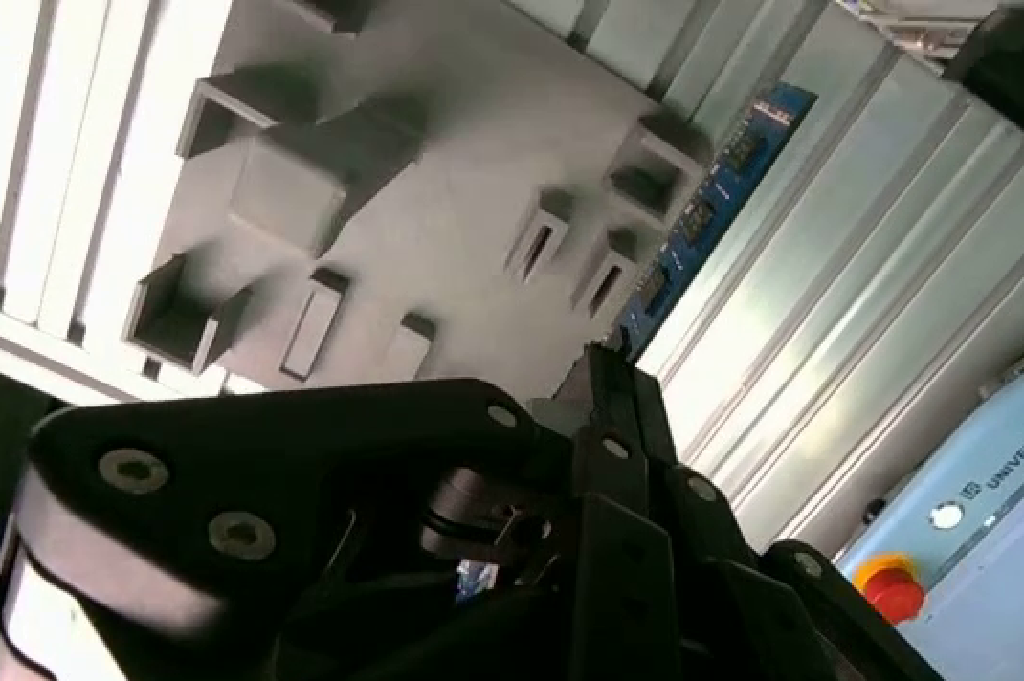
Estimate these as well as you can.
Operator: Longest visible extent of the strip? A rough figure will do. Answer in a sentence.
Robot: Tip to tip, the strip measures about 6 centimeters.
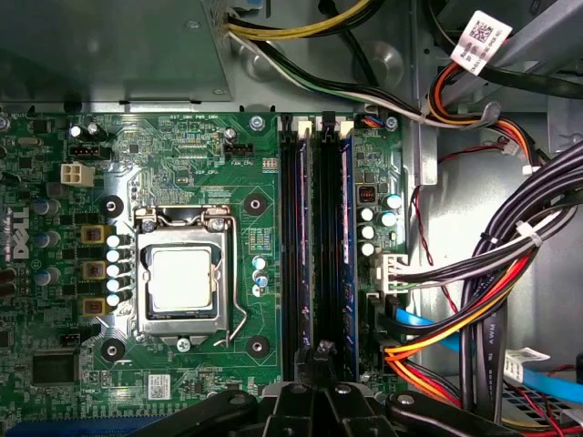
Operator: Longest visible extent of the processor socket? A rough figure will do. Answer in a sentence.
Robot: Tip to tip, the processor socket measures about 7 centimeters.
